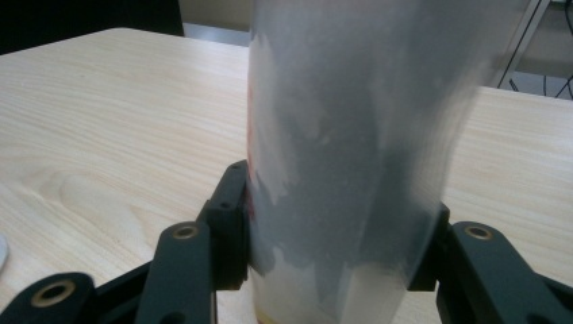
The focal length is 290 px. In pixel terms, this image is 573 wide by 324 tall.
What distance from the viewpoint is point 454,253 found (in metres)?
0.067

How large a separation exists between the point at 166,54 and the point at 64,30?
2.072ft

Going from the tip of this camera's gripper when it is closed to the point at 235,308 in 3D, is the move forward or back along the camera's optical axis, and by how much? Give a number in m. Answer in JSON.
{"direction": "forward", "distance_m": 0.035}

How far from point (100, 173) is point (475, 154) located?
0.308m

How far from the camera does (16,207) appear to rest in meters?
0.200

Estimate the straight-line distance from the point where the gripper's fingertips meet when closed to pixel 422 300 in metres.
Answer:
0.096

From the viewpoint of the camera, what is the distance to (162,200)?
20.5 cm

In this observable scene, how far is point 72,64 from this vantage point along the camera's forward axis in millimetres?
412

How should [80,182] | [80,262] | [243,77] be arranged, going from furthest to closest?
[243,77] → [80,182] → [80,262]

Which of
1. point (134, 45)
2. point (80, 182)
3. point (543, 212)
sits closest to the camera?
point (543, 212)

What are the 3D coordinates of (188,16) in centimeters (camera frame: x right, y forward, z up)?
(-52.3, 157.6, 79.2)

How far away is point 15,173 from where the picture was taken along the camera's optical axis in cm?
22.8

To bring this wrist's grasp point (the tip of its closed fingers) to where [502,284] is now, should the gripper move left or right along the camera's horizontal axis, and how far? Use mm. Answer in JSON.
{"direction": "right", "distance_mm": 31}

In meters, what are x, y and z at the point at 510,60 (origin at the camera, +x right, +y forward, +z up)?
(0.974, 1.260, 0.447)

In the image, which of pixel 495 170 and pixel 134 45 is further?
pixel 134 45

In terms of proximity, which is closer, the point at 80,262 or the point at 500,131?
the point at 80,262

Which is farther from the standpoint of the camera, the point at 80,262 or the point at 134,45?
the point at 134,45

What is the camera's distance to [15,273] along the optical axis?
0.162 metres

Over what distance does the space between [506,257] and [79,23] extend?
3.689ft

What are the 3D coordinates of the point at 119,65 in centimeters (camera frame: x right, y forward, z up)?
(-23.1, 40.6, 13.7)

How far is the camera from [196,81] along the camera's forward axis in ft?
1.197

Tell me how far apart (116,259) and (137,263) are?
13 millimetres

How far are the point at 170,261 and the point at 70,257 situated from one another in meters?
0.153

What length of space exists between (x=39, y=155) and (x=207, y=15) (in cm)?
152.7

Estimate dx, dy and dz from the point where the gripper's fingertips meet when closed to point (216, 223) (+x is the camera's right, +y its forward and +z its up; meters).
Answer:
(-0.027, -0.037, -0.007)

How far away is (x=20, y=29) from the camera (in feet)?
2.414

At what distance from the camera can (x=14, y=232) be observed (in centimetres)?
18.3
